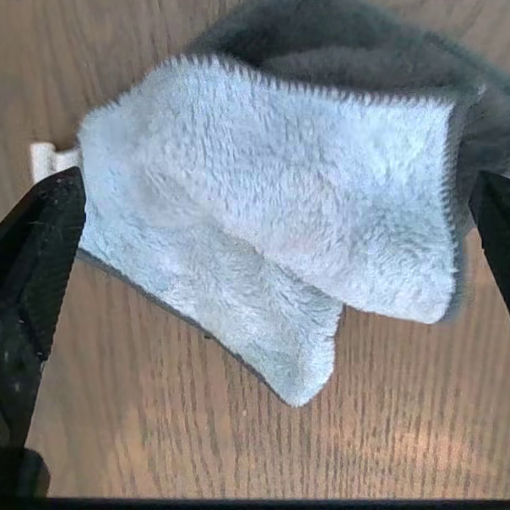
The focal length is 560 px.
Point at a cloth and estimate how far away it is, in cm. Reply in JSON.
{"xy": [275, 215], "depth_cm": 15.9}
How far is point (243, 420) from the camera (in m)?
0.274
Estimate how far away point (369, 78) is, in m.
0.171
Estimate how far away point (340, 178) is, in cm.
16.1
